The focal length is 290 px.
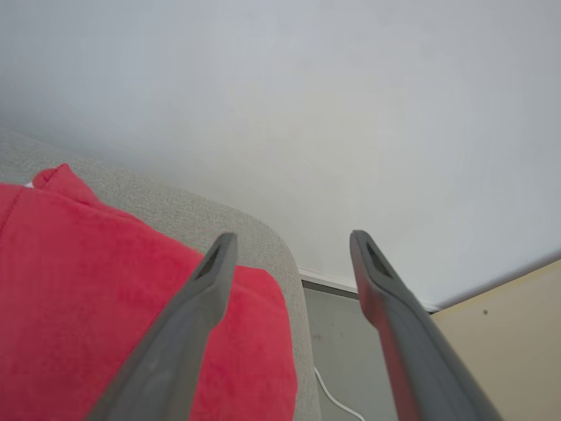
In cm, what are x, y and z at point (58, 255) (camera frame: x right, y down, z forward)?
(-12.2, 2.5, 16.2)

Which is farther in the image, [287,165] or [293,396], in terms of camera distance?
[287,165]

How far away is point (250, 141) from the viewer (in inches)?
15.70

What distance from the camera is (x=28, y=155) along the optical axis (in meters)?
0.226

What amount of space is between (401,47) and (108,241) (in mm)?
346

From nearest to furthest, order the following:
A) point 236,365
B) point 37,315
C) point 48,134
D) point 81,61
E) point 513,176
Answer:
point 37,315
point 236,365
point 81,61
point 48,134
point 513,176

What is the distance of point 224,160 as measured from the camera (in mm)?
419

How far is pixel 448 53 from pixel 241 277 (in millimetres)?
342

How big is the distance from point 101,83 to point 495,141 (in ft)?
1.759

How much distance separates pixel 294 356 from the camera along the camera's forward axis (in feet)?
0.686

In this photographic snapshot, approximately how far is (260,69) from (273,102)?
41 millimetres

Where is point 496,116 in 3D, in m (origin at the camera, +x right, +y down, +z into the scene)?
(0.308, -0.136, 0.385)

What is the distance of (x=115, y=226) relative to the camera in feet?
0.613

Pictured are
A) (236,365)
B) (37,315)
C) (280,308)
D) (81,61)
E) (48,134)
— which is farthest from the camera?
(48,134)

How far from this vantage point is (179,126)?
0.380 meters

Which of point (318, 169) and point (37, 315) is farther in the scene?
point (318, 169)

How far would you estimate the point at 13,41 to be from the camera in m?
0.306

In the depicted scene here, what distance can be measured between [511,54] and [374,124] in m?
0.179

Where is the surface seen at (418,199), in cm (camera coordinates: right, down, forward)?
(24.6, -2.1, 49.0)

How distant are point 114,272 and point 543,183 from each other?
0.676 metres

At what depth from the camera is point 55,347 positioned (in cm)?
13.4

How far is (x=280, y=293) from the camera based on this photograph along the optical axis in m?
0.243
